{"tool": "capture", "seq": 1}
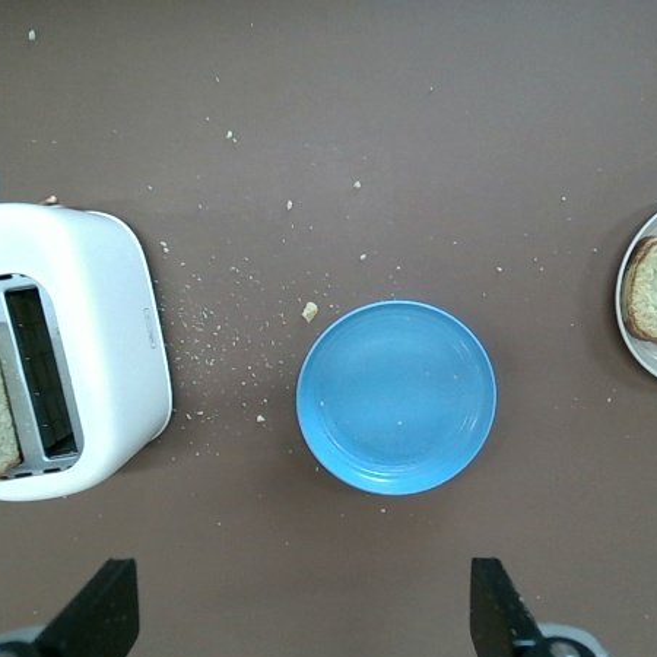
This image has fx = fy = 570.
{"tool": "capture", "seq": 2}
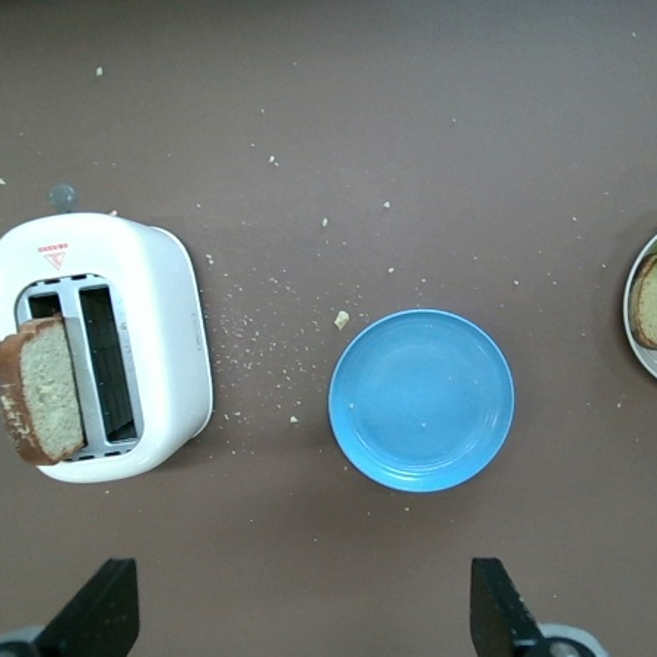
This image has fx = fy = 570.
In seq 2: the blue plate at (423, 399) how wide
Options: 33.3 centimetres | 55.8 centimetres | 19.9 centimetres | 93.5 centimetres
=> 19.9 centimetres
